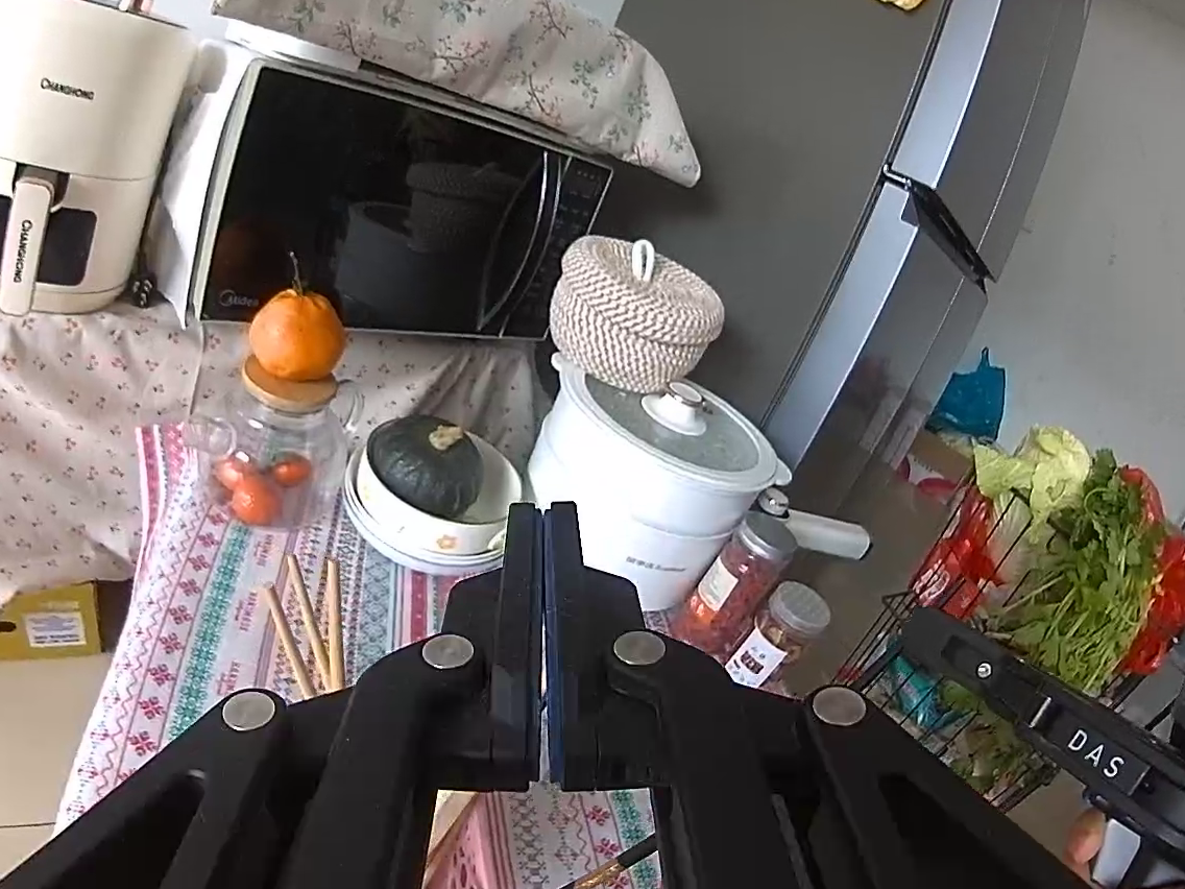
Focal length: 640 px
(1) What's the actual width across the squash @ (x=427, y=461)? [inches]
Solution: Looks like 4.3in.
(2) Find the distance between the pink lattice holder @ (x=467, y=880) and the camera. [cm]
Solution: Depth: 24.1cm.
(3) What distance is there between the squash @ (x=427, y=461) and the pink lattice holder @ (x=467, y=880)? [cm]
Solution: It comes to 35.0cm.
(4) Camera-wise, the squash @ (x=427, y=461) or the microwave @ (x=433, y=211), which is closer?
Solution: That's the squash.
